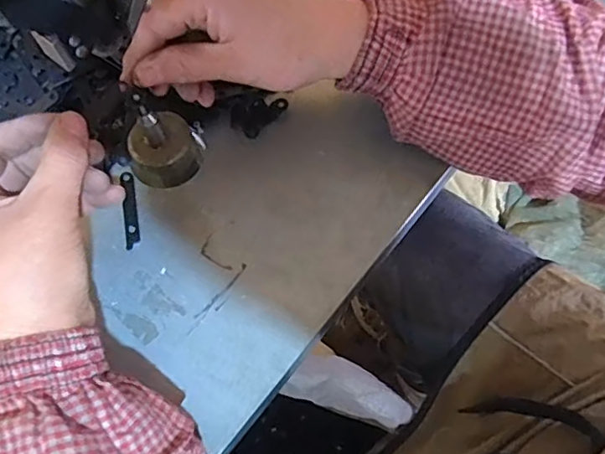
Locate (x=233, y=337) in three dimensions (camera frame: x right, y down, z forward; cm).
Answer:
(-4.0, 6.3, 31.6)

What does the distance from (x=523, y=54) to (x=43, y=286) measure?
0.27m

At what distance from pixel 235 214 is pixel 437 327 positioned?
0.28 metres

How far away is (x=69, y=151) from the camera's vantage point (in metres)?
0.27

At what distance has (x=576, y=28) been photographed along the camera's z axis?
29.7 cm

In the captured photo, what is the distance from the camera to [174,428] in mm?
263

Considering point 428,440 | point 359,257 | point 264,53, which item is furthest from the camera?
point 428,440

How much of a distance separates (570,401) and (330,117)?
0.995ft

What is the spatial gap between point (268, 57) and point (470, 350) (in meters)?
0.35

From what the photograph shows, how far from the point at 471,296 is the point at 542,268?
0.08 metres

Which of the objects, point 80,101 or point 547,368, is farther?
point 547,368

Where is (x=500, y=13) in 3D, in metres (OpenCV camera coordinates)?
(0.105, -0.113, 0.291)

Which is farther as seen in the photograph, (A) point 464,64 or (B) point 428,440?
(B) point 428,440

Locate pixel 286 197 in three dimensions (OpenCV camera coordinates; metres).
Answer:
(-0.010, -0.019, 0.349)

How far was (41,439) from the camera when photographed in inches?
8.52

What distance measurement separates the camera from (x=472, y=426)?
20.34 inches

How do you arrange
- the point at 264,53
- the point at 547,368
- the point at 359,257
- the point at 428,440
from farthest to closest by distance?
the point at 428,440 → the point at 547,368 → the point at 359,257 → the point at 264,53

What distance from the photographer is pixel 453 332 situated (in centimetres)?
52.4

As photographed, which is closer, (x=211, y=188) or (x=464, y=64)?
(x=464, y=64)

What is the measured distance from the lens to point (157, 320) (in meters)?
0.32

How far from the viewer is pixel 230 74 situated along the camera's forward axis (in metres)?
0.30

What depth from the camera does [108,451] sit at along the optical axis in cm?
22.9

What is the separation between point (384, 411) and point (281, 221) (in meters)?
0.28
